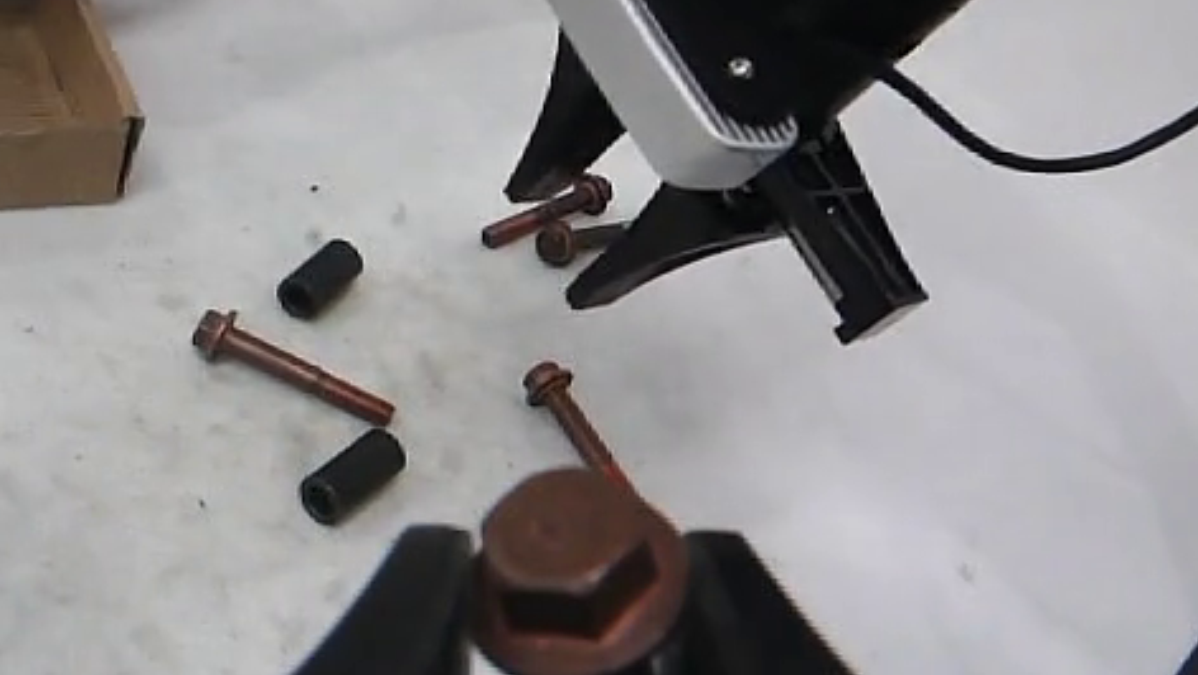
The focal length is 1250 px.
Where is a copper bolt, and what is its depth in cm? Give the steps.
Position in the image: (217, 336)
Endpoints: (199, 327), (392, 405)
Span in pixels = sqrt((392 - 199)^2 + (405 - 327)^2) = 208 px
Physical span: about 7.0 cm
Depth = focal length * physical span / span in pixels = 1250 * 7.0 / 208 = 42.1 cm
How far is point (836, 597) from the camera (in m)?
0.449
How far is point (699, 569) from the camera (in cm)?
10.5
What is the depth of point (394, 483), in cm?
41.9
